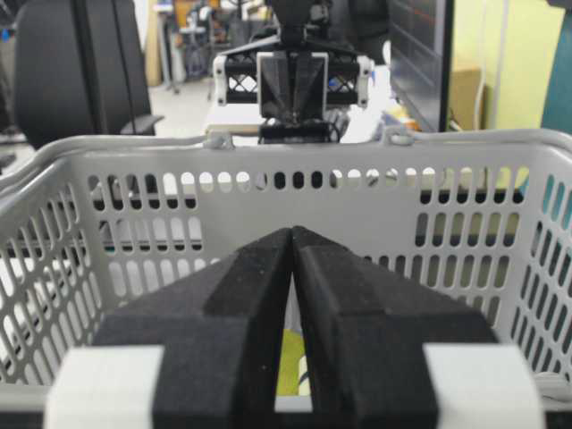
Input: Camera distance of the spot at pixel (60,37)? No need to be exact.
Output: ~1624 millimeters.
Input: What's the length of the vector from the spot at pixel (534,323) to the spot at pixel (466,162)? No need to be exact.
Output: ~135 millimeters.
Input: what depth is the spot at pixel (305,222) at
No need to be exact.
Output: ~468 millimeters.
Input: Compare the depth of the spot at pixel (466,162) and the spot at pixel (374,299); which is closer to the camera?
Output: The spot at pixel (374,299).
Input: Estimate the distance that separates the spot at pixel (205,140) and the spot at pixel (70,327). No need to be exact.
Output: ~172 millimeters.
Input: How far does the spot at pixel (534,323) lie from the point of view of this shot? No need to be exact.
Output: ~446 millimeters.
